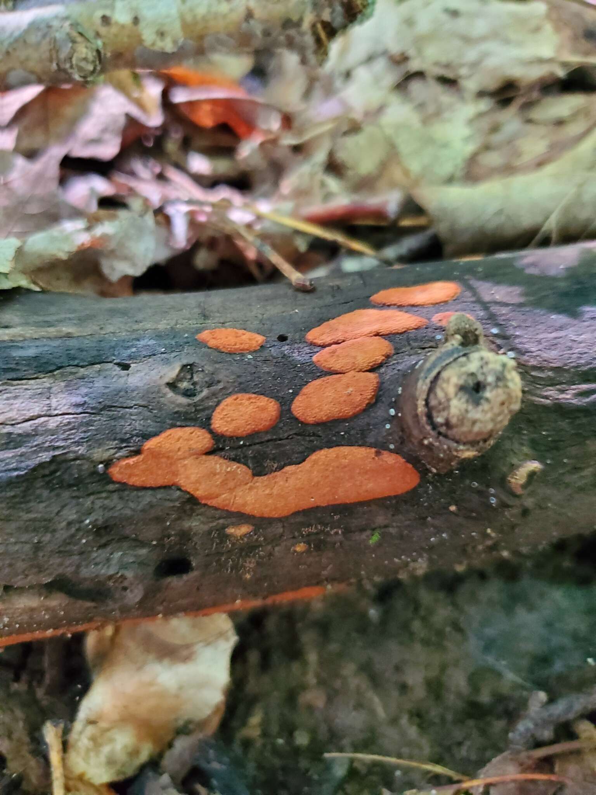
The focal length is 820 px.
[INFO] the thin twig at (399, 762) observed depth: 15.1 cm
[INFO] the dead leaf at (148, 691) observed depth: 14.9 cm
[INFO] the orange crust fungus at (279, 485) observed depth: 11.9 cm
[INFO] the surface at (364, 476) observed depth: 11.9 cm
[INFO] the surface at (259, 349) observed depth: 12.6 cm
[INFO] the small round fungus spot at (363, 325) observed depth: 12.9 cm
